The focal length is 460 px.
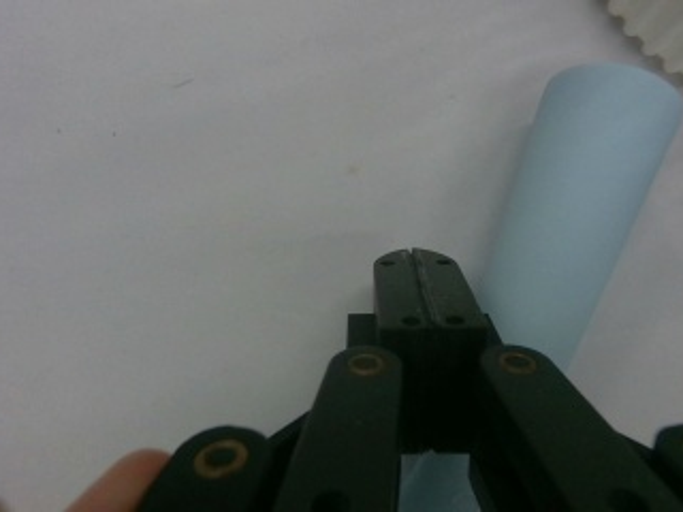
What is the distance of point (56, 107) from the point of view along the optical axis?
135 mm

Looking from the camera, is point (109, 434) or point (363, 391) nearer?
point (363, 391)

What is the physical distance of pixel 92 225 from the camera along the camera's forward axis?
0.128 meters

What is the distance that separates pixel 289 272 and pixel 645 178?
100mm

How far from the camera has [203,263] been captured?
0.409 feet

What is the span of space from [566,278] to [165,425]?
0.108 m

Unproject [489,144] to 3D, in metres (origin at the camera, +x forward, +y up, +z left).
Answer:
(0.125, 0.031, -0.041)

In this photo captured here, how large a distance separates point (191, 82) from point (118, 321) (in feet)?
0.225

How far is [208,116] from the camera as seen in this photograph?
5.19 inches

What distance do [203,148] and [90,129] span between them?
32 mm

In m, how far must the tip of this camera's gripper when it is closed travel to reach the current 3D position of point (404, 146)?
0.040

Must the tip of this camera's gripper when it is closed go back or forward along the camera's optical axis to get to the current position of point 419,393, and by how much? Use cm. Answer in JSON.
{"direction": "back", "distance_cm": 3.7}

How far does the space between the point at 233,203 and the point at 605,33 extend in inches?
4.60

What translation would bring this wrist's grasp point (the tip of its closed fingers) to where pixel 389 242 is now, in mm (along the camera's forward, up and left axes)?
(10, 11, 5)

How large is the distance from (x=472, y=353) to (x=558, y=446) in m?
0.024

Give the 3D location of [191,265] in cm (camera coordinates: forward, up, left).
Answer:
(12.5, -0.3, 3.9)

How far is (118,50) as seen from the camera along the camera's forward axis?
137 mm

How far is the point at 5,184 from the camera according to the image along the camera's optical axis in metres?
0.132

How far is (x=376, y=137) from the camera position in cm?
12.7

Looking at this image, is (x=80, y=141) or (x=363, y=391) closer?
(x=363, y=391)

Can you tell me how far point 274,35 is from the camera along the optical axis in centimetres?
13.5

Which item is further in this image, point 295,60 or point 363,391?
point 295,60

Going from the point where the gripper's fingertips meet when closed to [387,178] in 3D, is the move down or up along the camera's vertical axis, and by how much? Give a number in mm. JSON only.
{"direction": "up", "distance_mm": 29}

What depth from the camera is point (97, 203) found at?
12.9 cm

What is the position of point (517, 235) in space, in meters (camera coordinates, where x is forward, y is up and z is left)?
(0.120, 0.005, -0.047)
